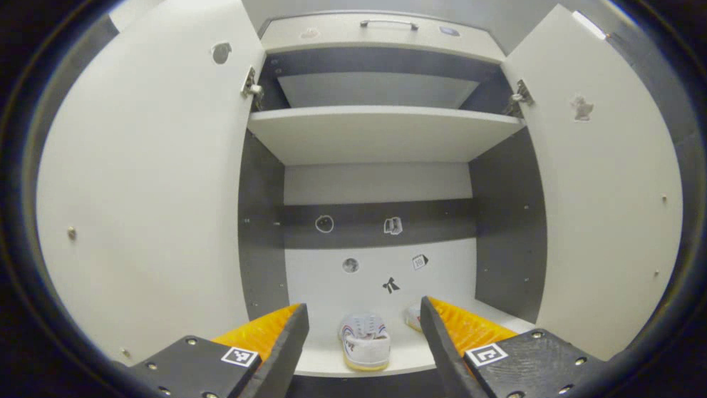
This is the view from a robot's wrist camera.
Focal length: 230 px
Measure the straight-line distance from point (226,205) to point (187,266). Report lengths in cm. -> roughly 10.6 centimetres
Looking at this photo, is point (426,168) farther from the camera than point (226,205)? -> yes
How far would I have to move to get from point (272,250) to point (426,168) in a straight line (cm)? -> roughly 41.9 centimetres
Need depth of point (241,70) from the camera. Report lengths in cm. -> roughly 24.4 centimetres
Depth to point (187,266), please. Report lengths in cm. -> roughly 16.2 centimetres
